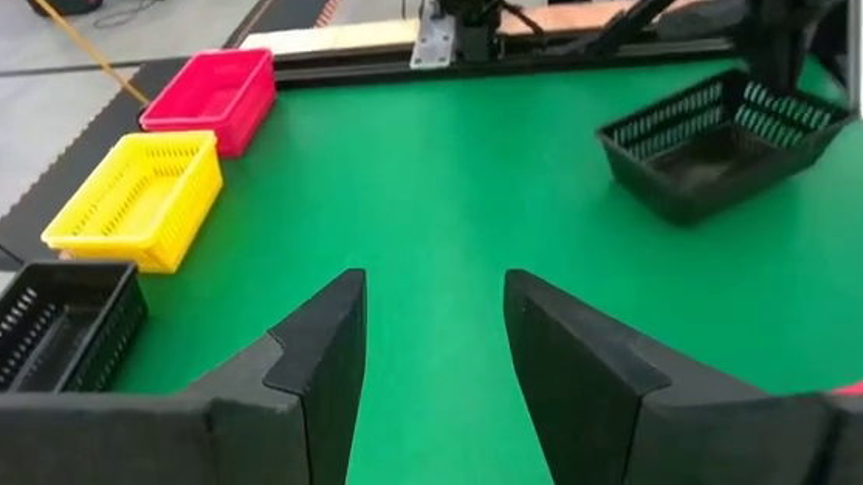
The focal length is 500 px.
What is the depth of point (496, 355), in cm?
36.1
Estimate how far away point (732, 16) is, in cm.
37.7
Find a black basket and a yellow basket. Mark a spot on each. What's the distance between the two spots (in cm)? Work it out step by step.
Black basket: pixel (707, 146), depth ≈ 46.8 cm
Yellow basket: pixel (132, 214), depth ≈ 53.1 cm
Offset in the image plane ≈ 57.6 cm
Depth offset = 53.1 − 46.8 = 6.3 cm
Total distance = √(offset in the image plane² + depth offset²) = √(57.6² + 6.3²) = 57.9 cm
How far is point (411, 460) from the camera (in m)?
0.321
